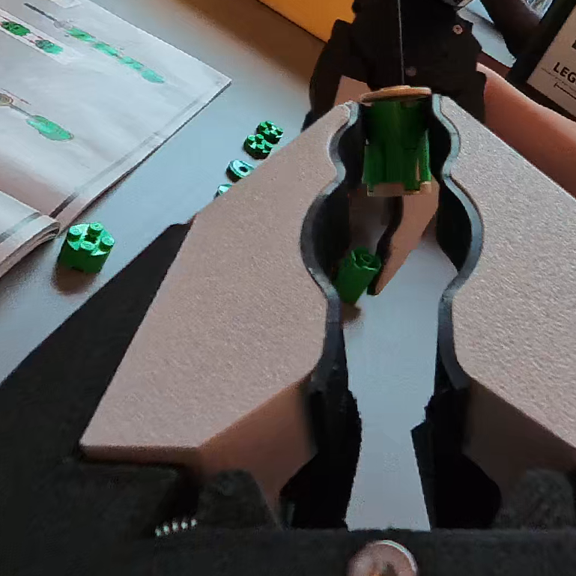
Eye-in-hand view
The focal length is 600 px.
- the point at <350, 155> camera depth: 0.117m
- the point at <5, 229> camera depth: 0.216m
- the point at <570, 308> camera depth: 0.077m
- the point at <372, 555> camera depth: 0.058m
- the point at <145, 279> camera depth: 0.092m
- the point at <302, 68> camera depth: 0.471m
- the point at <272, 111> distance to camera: 0.392m
